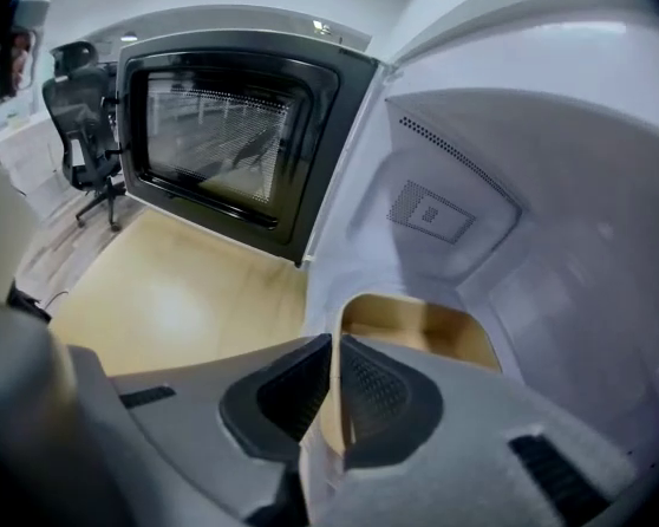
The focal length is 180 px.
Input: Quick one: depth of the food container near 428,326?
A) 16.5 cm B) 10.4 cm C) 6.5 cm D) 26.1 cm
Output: A
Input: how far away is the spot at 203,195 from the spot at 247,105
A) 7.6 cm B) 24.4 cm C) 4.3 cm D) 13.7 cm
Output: D
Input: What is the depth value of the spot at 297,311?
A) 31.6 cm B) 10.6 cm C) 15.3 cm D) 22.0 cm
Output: D
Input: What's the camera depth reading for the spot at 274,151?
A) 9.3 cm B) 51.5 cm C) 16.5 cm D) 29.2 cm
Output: C
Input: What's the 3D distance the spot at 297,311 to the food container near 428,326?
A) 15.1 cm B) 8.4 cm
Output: A
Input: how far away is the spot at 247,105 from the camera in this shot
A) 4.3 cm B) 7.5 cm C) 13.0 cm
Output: C
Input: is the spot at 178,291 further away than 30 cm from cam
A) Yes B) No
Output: B
